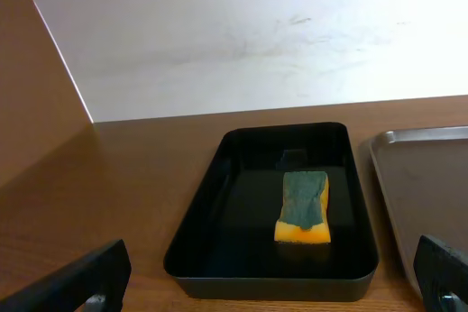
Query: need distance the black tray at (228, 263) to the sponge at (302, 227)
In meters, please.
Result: 0.085 meters
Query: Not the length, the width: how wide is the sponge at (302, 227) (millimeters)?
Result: 48 millimeters
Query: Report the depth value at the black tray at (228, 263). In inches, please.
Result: 11.8 inches
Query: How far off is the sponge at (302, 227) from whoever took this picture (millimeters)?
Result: 292 millimeters
